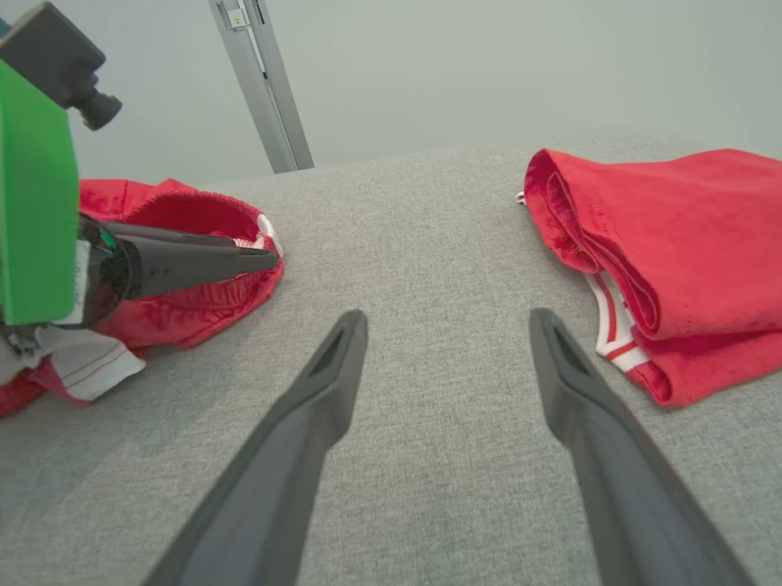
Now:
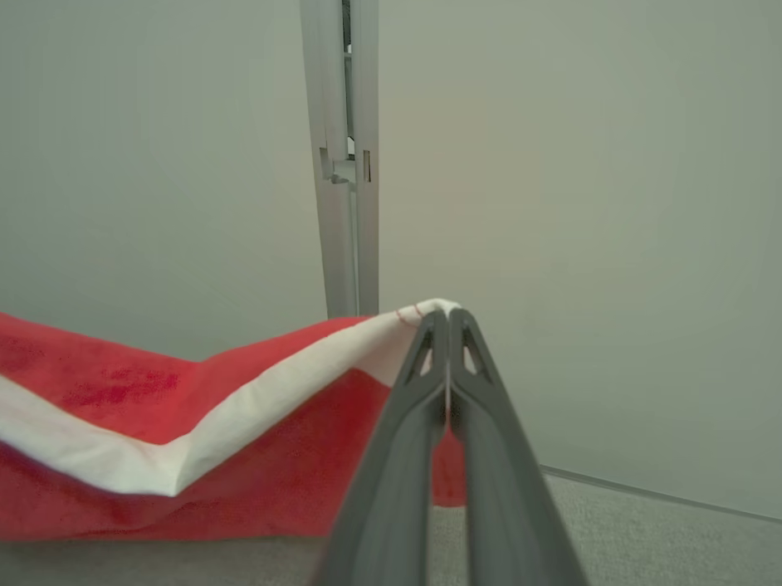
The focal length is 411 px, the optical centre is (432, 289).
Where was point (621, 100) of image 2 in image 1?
out of view
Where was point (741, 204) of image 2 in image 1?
out of view
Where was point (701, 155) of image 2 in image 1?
out of view
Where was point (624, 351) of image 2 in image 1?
[499, 87]
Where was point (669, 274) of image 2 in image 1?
[510, 11]
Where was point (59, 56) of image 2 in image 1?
out of view
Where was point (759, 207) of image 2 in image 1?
out of view
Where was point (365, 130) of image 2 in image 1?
out of view
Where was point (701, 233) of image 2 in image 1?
out of view
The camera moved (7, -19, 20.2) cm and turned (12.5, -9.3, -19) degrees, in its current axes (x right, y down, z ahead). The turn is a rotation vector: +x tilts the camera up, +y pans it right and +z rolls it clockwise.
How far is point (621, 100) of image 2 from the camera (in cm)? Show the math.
Same point in image 1: out of view, so can't triangulate
Estimated depth ≈ 38.6 cm
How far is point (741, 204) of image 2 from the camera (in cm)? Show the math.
Same point in image 1: out of view, so can't triangulate
Estimated depth ≈ 40.1 cm
